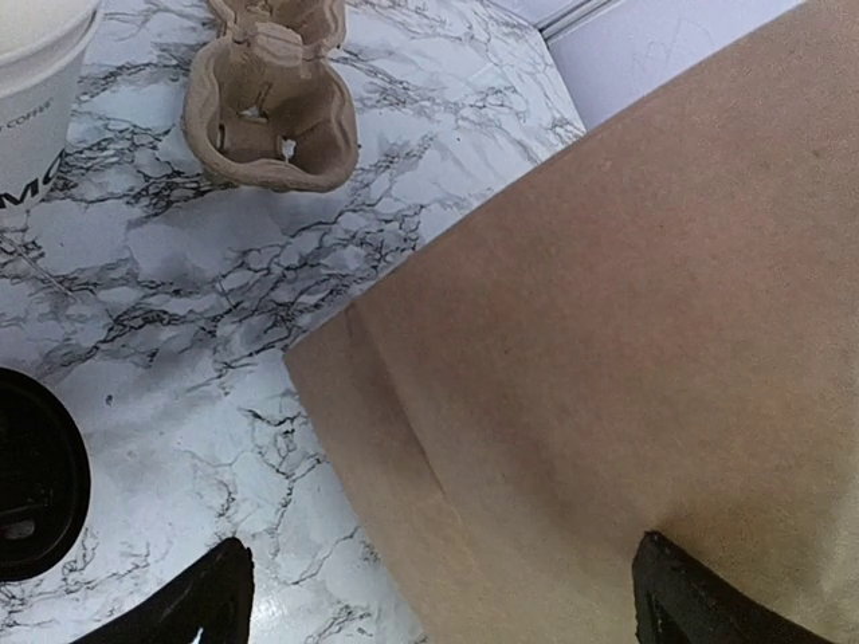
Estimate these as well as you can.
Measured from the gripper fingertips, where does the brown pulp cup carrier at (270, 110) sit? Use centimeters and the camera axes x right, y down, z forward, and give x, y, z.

(-10.9, -19.5, 16.4)

